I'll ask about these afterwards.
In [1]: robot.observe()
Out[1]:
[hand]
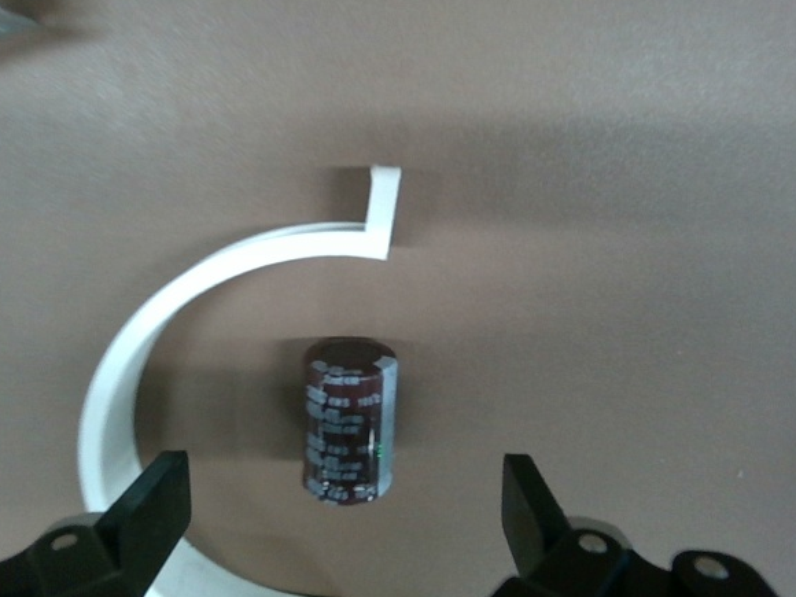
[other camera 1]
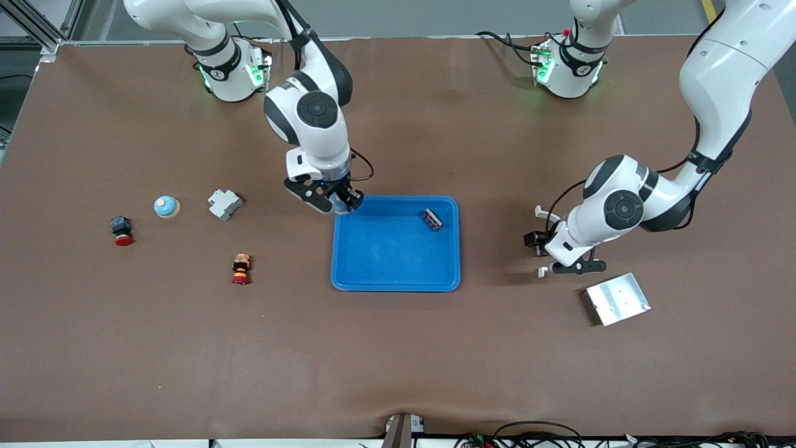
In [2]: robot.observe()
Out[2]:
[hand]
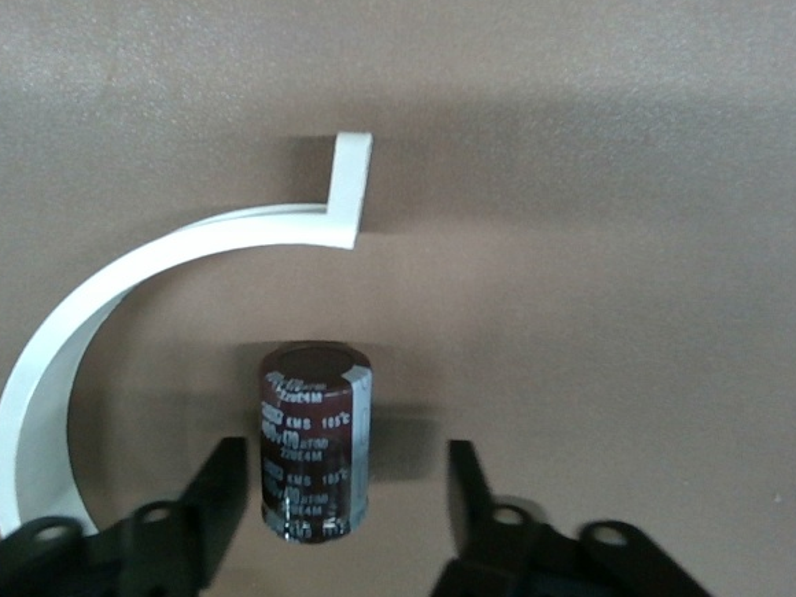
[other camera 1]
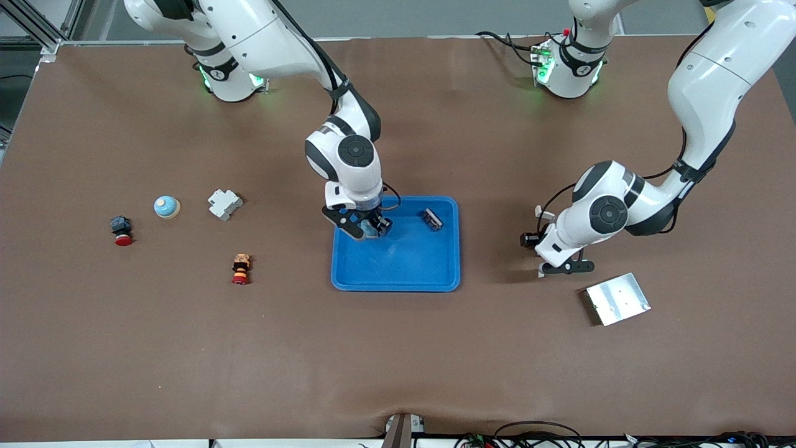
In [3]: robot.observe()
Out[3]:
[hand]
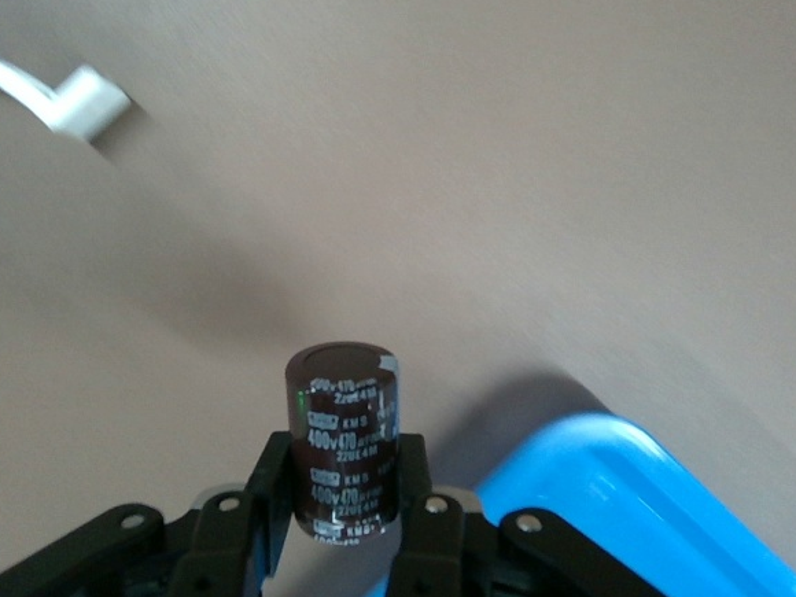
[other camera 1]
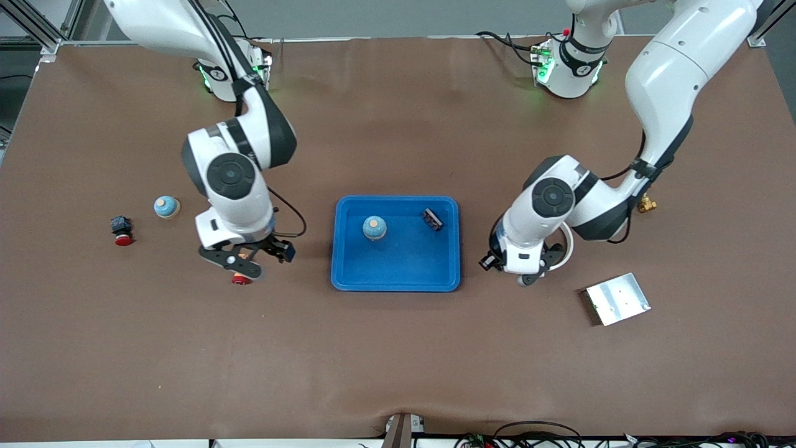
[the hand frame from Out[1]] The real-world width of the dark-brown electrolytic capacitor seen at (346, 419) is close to 3cm.
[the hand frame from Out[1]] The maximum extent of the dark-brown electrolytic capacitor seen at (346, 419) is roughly 5cm.
